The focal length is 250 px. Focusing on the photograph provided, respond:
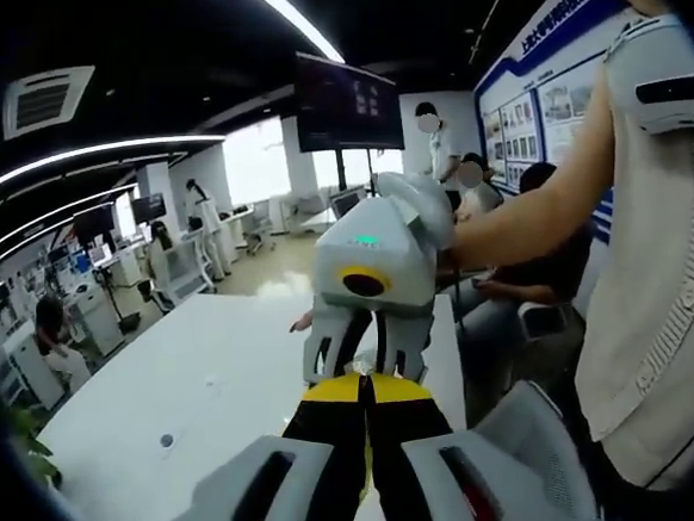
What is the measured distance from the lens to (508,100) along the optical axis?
6.909 feet

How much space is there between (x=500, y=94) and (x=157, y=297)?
4599 mm

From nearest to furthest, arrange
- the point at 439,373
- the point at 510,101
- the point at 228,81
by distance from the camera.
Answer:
the point at 439,373 < the point at 510,101 < the point at 228,81

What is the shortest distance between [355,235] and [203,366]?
28.94 inches

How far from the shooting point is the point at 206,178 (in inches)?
214.24

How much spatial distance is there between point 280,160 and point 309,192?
0.963 meters

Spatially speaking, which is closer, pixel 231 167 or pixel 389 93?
pixel 389 93

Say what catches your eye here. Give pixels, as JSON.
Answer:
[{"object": "pale knitted vest", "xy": [669, 328]}]

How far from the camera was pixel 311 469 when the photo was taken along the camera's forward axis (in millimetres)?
46

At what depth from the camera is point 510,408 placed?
0.262m

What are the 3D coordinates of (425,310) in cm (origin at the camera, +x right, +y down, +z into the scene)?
(5.2, 3.4, 16.2)

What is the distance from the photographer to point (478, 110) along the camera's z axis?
3404 mm

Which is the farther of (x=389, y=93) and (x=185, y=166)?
(x=185, y=166)

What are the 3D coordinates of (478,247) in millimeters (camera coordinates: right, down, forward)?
(136, -13, 237)

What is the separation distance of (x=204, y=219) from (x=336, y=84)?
3212mm

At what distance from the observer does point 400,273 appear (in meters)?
0.129

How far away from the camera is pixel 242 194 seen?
5331 mm

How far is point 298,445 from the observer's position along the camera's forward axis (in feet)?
0.185
